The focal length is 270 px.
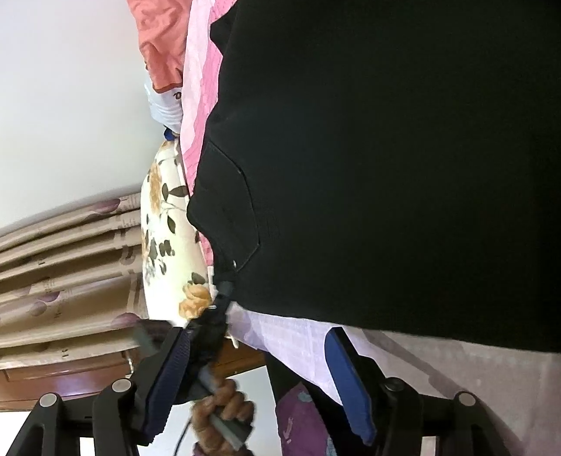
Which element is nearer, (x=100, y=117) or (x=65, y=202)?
(x=100, y=117)

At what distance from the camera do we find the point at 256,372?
1.17 metres

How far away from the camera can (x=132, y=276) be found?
98.8 cm

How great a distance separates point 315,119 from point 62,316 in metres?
1.28

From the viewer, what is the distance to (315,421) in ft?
0.72

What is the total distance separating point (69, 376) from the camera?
0.83 meters

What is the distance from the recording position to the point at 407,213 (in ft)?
0.26

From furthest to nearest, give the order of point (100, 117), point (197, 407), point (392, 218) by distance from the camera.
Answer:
point (100, 117)
point (197, 407)
point (392, 218)

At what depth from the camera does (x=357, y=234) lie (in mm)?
104

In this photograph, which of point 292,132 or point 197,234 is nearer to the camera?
point 292,132

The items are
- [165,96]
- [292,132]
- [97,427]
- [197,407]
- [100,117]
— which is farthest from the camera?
[100,117]

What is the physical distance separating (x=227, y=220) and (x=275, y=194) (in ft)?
0.35

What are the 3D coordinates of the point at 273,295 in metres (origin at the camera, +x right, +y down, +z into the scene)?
(-0.005, 0.052, 0.200)

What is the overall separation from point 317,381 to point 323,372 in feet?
0.05

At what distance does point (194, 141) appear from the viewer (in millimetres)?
504

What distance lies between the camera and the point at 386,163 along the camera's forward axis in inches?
3.26

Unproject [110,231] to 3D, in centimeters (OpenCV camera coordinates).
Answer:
(-71.3, -0.2, 97.3)

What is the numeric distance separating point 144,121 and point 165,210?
1.092 feet

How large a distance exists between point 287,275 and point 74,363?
1324 mm

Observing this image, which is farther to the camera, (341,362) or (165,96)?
(165,96)

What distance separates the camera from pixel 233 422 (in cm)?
26.3

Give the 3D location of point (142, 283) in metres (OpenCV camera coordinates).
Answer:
(-0.590, 0.226, 1.020)

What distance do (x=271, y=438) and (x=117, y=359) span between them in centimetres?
88.2
